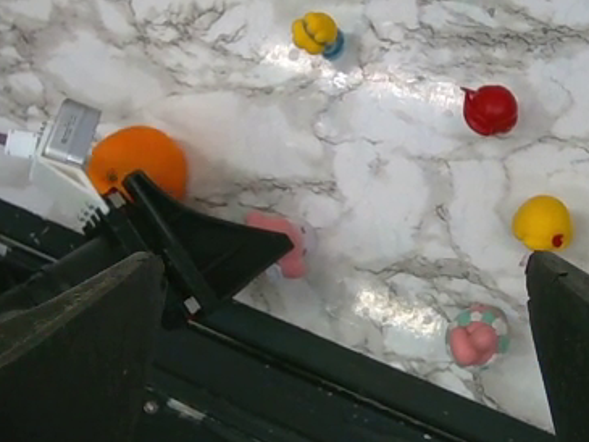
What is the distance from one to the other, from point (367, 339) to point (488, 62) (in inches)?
8.98

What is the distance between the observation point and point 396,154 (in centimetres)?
47.6

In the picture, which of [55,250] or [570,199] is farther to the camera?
[55,250]

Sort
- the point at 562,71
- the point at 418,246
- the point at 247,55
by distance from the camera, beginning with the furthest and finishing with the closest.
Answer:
the point at 247,55 > the point at 418,246 > the point at 562,71

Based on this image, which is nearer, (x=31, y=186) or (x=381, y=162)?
(x=381, y=162)

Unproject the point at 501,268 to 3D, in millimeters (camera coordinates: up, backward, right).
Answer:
(-35, -447, 149)

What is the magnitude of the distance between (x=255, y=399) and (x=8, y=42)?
1.338 ft

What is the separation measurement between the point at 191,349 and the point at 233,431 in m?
0.08

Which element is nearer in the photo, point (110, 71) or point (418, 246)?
point (418, 246)

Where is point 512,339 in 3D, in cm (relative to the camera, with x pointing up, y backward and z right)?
(-8.6, -44.6, 15.7)

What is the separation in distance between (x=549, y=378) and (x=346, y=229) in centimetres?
36.9

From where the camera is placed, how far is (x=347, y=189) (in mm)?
493

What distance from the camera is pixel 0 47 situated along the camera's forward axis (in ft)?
2.07

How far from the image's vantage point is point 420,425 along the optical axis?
18.82 inches

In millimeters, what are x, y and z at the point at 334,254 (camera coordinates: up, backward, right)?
(-26, -498, 32)

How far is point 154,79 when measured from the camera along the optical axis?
0.56 m

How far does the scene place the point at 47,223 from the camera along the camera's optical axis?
61.3 cm

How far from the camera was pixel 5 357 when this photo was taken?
93 millimetres

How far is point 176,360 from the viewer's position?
21.99 inches

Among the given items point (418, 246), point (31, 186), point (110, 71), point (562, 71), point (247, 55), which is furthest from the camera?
point (31, 186)

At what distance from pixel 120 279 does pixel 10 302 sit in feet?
0.85

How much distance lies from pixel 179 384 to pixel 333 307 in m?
0.15

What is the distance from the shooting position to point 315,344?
51.0 centimetres
